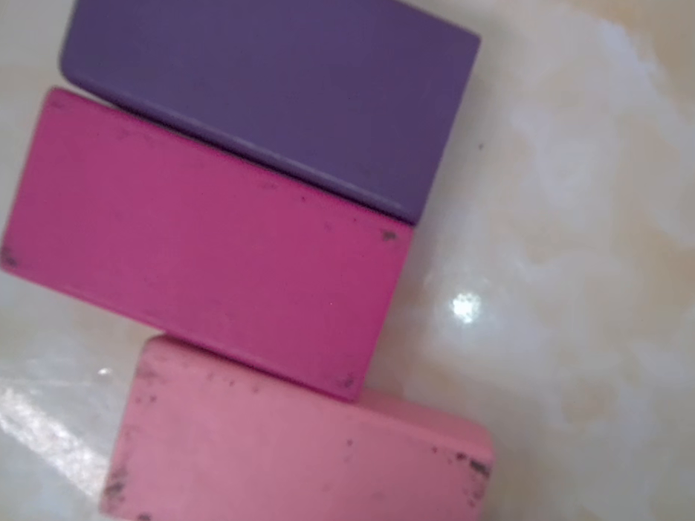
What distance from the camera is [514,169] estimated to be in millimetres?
93

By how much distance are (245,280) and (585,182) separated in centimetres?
6.4

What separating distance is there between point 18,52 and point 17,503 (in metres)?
0.08

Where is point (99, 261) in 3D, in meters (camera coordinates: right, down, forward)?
(-0.037, 0.001, 0.083)

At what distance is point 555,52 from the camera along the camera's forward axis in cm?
9.3

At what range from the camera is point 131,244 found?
0.273 ft

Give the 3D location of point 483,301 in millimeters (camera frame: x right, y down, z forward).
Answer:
(27, 7, 93)

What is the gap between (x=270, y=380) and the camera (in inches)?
3.10

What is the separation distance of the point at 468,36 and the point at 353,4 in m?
0.02

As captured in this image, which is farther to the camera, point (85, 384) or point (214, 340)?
point (85, 384)

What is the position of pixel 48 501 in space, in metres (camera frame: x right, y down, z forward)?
(-0.056, 0.043, 0.102)

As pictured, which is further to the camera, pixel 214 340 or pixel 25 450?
pixel 25 450

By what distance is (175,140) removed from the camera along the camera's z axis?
83 millimetres

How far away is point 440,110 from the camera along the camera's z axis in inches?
3.17

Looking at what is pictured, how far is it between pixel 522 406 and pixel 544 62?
0.06 meters

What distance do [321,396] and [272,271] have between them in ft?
0.06

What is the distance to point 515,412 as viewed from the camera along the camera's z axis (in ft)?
0.30

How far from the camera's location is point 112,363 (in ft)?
0.33

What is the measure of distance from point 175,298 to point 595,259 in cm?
7.5

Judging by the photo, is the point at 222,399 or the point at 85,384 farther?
the point at 85,384

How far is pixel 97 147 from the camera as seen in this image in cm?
8.4
